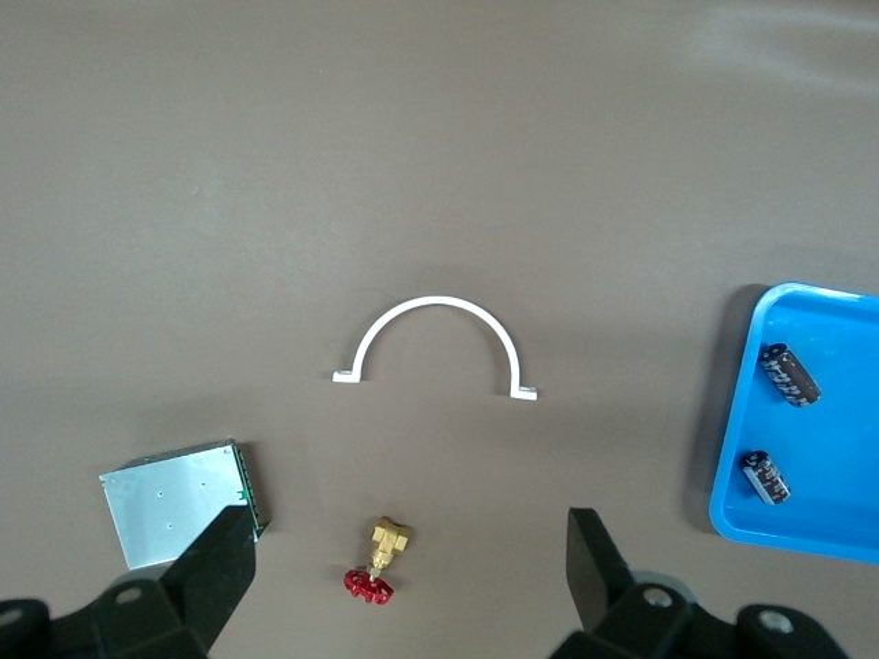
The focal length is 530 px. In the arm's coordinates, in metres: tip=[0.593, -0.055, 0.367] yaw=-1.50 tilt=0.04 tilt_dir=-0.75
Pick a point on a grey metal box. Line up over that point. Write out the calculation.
Grey metal box: at (184, 503)
Spot straight below the gripper: (423, 375)
Gap right in the image ≈ -0.230 m
Gap up in the image ≈ -0.112 m
Image right, in the arm's axes = (cos(yaw), sin(yaw)) = (cos(-1.50), sin(-1.50)) = (0.071, -0.997)
Image up, in the arm's axes = (-sin(yaw), cos(yaw)) = (0.997, 0.071)
Move = gap right × image right + gap up × image up = -0.230 × (0.071, -0.997) + (-0.112) × (0.997, 0.071) = (-0.128, 0.221) m
Goal = tip + move = (0.593, -0.055) + (-0.128, 0.221) = (0.465, 0.166) m
Distance to move = √((-0.128)² + 0.221²) = 0.255 m
Lined up to begin with (within 0.02 m)? 0.255 ≥ 0.02, so no
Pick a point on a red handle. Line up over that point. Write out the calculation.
Red handle: at (370, 588)
Spot straight below the gripper: (423, 375)
Gap right in the image ≈ -0.056 m
Gap up in the image ≈ -0.205 m
Image right, in the arm's axes = (cos(yaw), sin(yaw)) = (cos(-1.50), sin(-1.50)) = (0.071, -0.997)
Image up, in the arm's axes = (-sin(yaw), cos(yaw)) = (0.997, 0.071)
Move = gap right × image right + gap up × image up = -0.056 × (0.071, -0.997) + (-0.205) × (0.997, 0.071) = (-0.208, 0.041) m
Goal = tip + move = (0.593, -0.055) + (-0.208, 0.041) = (0.385, -0.014) m
Distance to move = √((-0.208)² + 0.041²) = 0.212 m
Lined up to begin with (within 0.02 m)? 0.212 ≥ 0.02, so no
